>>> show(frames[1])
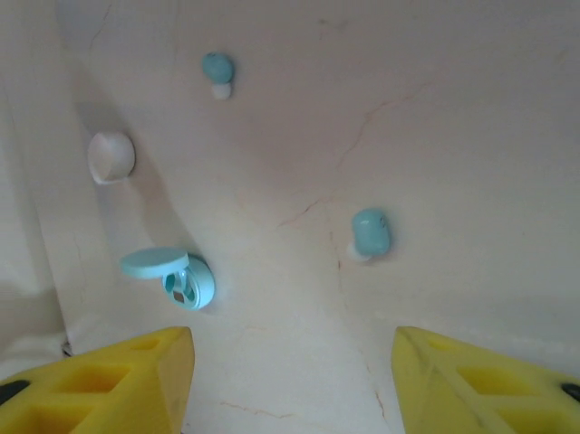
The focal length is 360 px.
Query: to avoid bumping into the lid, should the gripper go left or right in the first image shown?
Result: right
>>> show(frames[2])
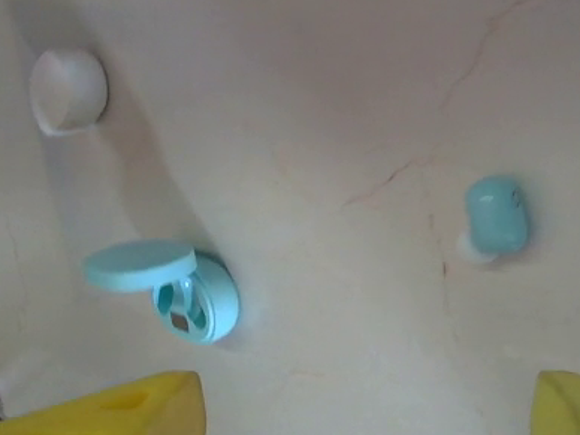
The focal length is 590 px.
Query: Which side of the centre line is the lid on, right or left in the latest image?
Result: left
